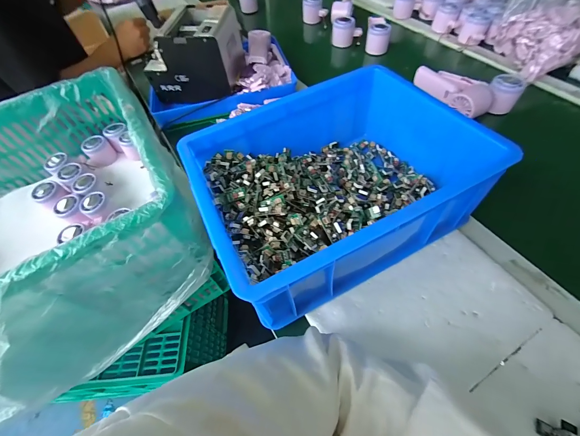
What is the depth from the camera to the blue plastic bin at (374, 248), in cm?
37.3
